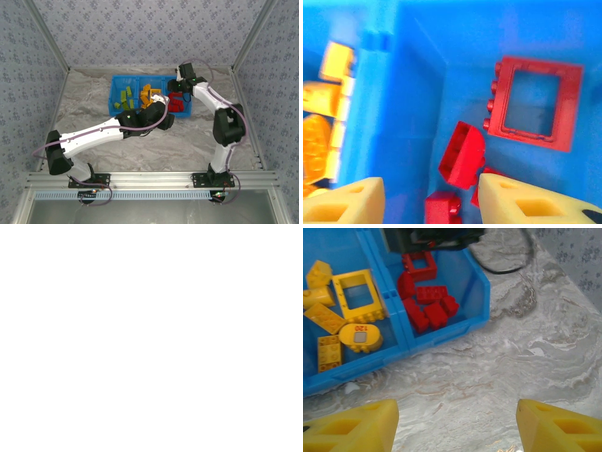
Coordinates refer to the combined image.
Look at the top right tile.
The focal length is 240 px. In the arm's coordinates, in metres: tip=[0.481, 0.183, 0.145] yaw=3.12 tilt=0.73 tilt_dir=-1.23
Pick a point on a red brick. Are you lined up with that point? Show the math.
Red brick: pixel (463, 154)
Going straight down, the gripper lands at: (467, 169)
Offset right in the image ≈ -0.002 m
Offset up in the image ≈ 0.012 m
Image right, in the arm's axes = (cos(yaw), sin(yaw)) = (cos(3.12), sin(3.12)) = (-1.000, 0.022)
Image up, in the arm's axes = (-sin(yaw), cos(yaw)) = (-0.022, -1.000)
Move = offset right · image right + offset up · image up = -0.002 · (-1.000, 0.022) + 0.012 · (-0.022, -1.000) = (0.002, -0.012) m
New position = tip + move = (0.481, 0.183) + (0.002, -0.012) = (0.483, 0.171) m
Distance to move = √(0.002² + (-0.012)²) = 0.012 m
Lined up (within 0.02 m)? 0.012 < 0.02, so yes
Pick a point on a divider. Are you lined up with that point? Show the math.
Divider: pixel (369, 114)
Going straight down, the gripper lands at: (467, 169)
Offset right in the image ≈ -0.039 m
Offset up in the image ≈ 0.033 m
Image right, in the arm's axes = (cos(yaw), sin(yaw)) = (cos(3.12), sin(3.12)) = (-1.000, 0.022)
Image up, in the arm's axes = (-sin(yaw), cos(yaw)) = (-0.022, -1.000)
Move = offset right · image right + offset up · image up = -0.039 · (-1.000, 0.022) + 0.033 · (-0.022, -1.000) = (0.038, -0.034) m
New position = tip + move = (0.481, 0.183) + (0.038, -0.034) = (0.519, 0.149) m
Distance to move = √(0.038² + (-0.034)²) = 0.051 m
Lined up (within 0.02 m)? 0.051 ≥ 0.02, so no
